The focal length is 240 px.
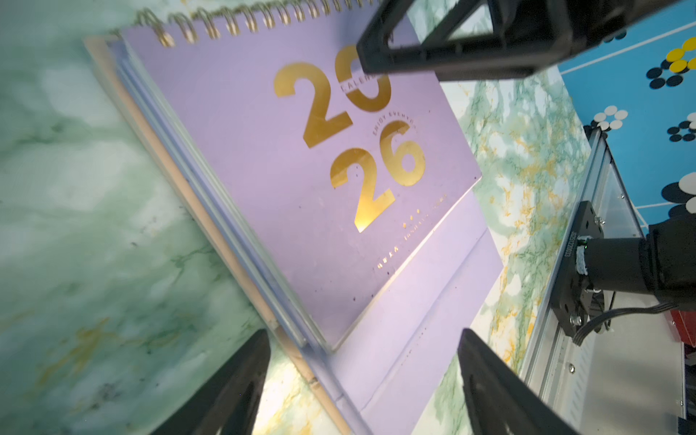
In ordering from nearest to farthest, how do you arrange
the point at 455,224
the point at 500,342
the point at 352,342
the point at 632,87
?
the point at 352,342
the point at 455,224
the point at 500,342
the point at 632,87

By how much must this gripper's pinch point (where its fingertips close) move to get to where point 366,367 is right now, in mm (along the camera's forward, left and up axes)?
(29, -3, -27)

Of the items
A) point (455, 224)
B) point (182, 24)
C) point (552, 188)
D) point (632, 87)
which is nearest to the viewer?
point (182, 24)

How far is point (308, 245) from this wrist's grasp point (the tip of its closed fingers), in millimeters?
42

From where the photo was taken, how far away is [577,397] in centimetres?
29.1

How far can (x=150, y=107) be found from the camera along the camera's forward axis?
9.1 centimetres

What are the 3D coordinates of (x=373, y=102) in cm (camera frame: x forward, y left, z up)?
(13.9, -0.8, 5.4)

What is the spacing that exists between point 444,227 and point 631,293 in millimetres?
304

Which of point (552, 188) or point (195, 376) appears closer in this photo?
point (195, 376)

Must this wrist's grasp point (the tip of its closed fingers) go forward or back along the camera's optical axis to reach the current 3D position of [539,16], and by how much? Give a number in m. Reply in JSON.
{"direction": "back", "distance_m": 0.018}

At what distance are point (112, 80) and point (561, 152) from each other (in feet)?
1.615

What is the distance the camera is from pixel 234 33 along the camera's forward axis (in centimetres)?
10.5

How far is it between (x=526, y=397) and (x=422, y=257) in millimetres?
92

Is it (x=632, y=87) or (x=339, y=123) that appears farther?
(x=632, y=87)

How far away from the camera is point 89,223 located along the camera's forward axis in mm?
98

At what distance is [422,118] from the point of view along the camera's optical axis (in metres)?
0.158

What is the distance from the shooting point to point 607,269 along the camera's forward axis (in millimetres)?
297

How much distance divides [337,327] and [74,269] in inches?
4.17

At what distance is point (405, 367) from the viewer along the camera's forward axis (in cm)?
13.9

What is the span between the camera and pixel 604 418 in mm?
321

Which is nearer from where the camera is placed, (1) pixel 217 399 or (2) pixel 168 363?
(1) pixel 217 399

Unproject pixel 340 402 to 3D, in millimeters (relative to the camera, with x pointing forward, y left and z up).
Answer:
(125, 10, -95)

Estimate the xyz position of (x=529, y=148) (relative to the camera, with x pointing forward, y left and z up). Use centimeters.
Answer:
(31.6, -22.0, 6.8)

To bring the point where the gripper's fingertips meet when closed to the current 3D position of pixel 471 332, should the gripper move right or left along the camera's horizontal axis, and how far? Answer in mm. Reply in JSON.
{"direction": "right", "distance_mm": 41}

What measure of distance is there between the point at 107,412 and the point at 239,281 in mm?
61

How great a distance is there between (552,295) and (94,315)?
1.284 ft

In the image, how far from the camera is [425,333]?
0.149 metres
